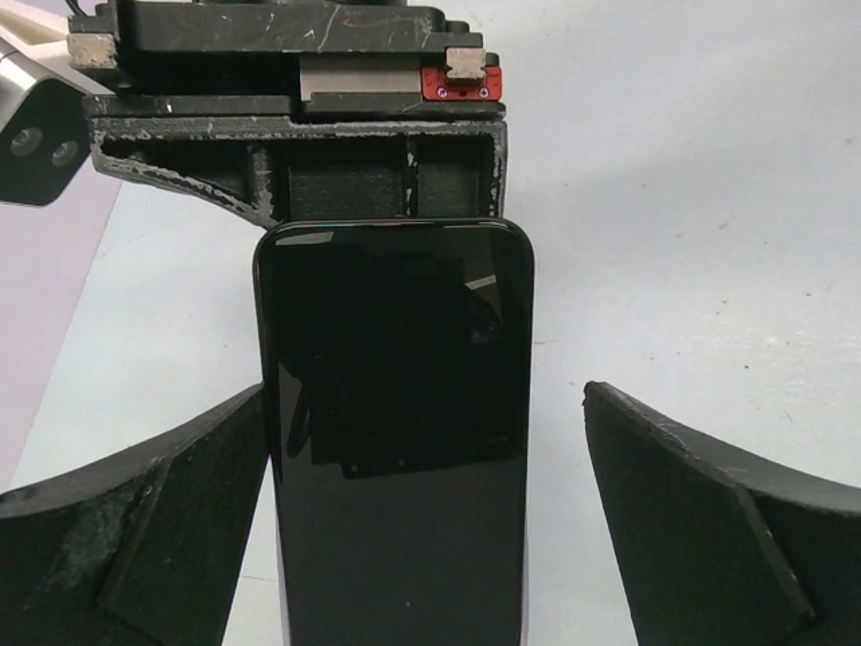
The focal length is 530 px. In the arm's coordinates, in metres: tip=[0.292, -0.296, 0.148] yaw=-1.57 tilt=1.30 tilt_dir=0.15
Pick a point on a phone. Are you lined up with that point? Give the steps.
Phone: pixel (393, 459)
Going straight down, the gripper lands at: (428, 389)
Offset right in the picture ≈ -0.005 m
Offset up in the picture ≈ -0.020 m
Picture right, in the arm's axes = (cos(yaw), sin(yaw)) = (cos(-1.57), sin(-1.57)) = (0.001, -1.000)
Picture up, in the arm's axes = (-sin(yaw), cos(yaw)) = (1.000, 0.001)
Move = offset right · picture right + offset up · picture up = -0.005 · (0.001, -1.000) + (-0.020) · (1.000, 0.001) = (-0.020, 0.005) m
Target = tip + move = (0.292, -0.296) + (-0.020, 0.005) = (0.272, -0.291) m
Distance to move = √((-0.020)² + 0.005²) = 0.021 m
Lined up (within 0.02 m)? 0.021 ≥ 0.02, so no
